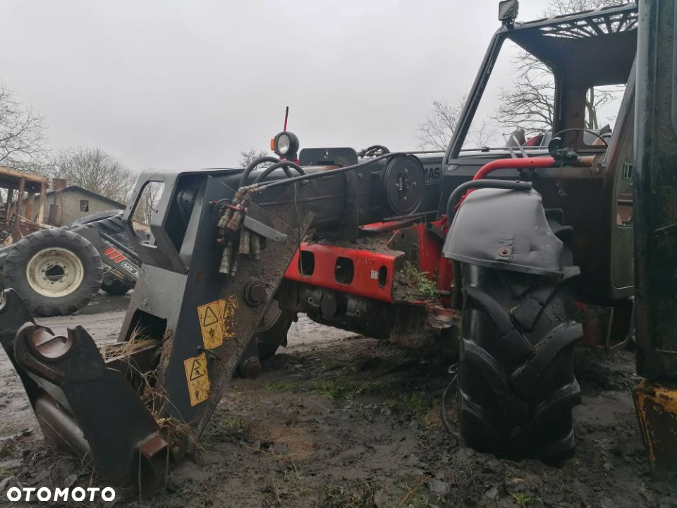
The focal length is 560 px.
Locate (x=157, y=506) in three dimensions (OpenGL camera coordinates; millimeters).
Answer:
(-749, -1043, -2299)

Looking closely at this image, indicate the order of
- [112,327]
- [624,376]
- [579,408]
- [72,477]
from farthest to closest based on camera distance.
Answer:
[112,327]
[624,376]
[579,408]
[72,477]

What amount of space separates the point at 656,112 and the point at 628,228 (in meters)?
1.01

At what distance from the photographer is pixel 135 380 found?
260cm

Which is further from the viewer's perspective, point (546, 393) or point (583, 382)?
point (583, 382)

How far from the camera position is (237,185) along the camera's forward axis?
271 centimetres

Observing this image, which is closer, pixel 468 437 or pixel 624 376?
pixel 468 437

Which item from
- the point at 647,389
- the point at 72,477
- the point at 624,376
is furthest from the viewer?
the point at 624,376

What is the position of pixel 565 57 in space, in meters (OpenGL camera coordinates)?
(1.54, 1.33, -3.76)

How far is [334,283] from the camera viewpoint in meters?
3.62

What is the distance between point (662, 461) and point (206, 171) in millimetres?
2197

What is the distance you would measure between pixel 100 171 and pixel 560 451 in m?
36.1

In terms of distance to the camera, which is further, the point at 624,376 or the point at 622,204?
the point at 624,376

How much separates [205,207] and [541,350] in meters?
1.55

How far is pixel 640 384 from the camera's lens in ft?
6.90

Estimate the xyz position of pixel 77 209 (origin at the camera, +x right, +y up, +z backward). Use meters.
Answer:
(-11.38, 1.92, -24.19)

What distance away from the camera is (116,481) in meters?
2.29

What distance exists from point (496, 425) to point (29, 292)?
7.63 metres

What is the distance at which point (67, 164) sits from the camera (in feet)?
115

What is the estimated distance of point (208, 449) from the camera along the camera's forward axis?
276 cm

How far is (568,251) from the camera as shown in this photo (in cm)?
233

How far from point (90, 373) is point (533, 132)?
13.3 feet

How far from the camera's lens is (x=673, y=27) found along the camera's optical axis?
1987 mm
